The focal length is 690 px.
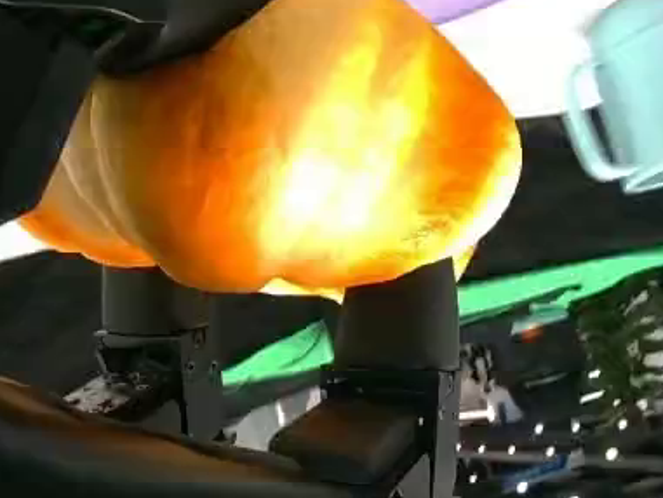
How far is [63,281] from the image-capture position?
73.2 centimetres

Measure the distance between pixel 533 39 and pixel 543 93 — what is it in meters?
0.097

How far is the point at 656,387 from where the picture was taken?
389.2cm

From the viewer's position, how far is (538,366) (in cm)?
310.9

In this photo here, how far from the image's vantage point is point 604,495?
521.4 centimetres

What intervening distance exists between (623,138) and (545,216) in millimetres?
506

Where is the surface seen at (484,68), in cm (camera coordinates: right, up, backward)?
(9.0, 10.5, -41.1)

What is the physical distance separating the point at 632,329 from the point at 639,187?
3887 millimetres

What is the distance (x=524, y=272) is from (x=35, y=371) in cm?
57.9

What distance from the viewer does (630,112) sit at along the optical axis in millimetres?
372

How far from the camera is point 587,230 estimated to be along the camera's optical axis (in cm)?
87.6

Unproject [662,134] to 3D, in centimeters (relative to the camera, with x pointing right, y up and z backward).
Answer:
(17.4, 6.0, -36.0)

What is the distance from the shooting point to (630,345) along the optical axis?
3.925 meters

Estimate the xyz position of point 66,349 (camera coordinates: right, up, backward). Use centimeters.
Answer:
(-27.9, -10.6, -71.8)

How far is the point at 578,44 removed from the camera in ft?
1.375

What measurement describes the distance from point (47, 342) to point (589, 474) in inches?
216.47

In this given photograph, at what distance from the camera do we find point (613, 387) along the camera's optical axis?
13.031ft
